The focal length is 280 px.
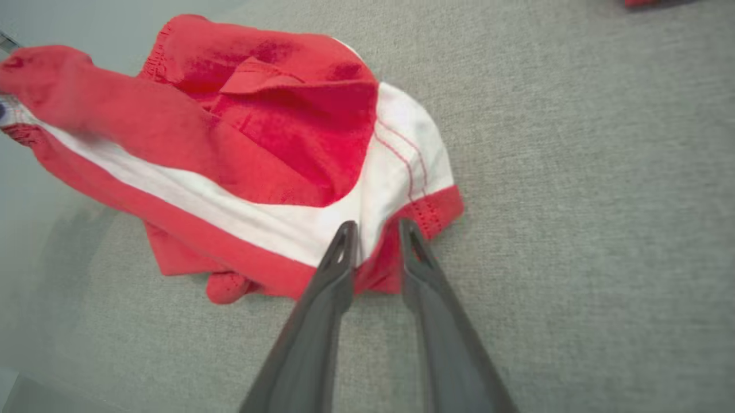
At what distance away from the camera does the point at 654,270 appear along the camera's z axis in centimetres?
8.8

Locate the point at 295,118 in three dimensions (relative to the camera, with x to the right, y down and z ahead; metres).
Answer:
(-0.032, -0.038, 0.124)

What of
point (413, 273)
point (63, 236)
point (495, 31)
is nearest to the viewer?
point (413, 273)

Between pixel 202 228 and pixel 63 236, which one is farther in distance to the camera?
pixel 63 236

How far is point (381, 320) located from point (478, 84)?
11.9 centimetres

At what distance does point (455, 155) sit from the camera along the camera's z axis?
128 mm

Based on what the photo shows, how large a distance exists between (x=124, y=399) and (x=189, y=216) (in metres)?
0.163

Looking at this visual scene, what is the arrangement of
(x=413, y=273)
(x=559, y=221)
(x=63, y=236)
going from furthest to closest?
1. (x=63, y=236)
2. (x=559, y=221)
3. (x=413, y=273)

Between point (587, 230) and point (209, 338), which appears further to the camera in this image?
point (209, 338)

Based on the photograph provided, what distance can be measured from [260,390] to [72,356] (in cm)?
29.5

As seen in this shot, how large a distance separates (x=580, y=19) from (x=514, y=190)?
0.308 feet

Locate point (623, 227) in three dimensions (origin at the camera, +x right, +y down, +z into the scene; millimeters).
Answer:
(88, 8, 95)

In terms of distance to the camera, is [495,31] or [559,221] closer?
[559,221]

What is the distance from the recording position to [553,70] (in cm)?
12.5

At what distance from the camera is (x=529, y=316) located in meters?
0.098

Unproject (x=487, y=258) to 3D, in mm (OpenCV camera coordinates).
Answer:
(46, 21, 109)

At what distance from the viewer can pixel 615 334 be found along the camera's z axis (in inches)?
3.43

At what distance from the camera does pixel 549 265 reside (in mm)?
100

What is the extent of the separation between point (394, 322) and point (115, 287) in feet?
0.743

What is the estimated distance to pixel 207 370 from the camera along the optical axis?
15.3cm

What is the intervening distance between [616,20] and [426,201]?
12.6 cm

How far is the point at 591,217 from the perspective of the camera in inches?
3.92

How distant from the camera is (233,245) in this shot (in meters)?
0.119
